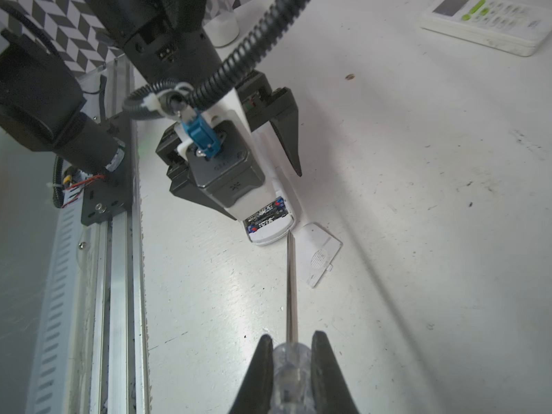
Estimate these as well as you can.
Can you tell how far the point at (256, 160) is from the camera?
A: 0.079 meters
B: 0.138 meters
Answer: B
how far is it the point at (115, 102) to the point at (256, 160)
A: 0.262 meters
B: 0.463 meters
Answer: B
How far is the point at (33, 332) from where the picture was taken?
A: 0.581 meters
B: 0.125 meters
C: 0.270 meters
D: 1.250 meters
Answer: C
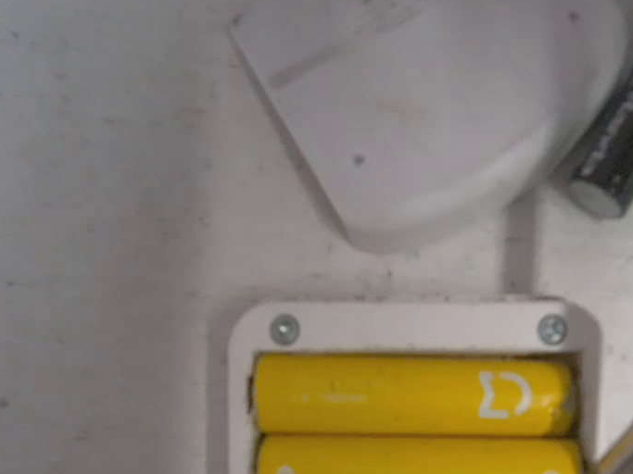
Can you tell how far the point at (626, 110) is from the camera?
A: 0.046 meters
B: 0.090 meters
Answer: B
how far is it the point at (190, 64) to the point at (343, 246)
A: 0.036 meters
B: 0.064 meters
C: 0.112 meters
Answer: A
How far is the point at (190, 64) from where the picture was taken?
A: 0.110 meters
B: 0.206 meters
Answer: A
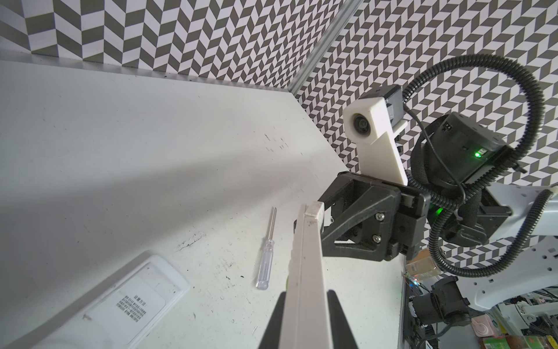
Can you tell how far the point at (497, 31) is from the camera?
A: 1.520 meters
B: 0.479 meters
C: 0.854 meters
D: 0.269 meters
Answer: B
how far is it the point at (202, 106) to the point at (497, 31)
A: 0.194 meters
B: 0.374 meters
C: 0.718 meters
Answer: C
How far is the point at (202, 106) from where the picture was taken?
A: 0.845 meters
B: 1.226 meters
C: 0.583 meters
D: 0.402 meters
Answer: D
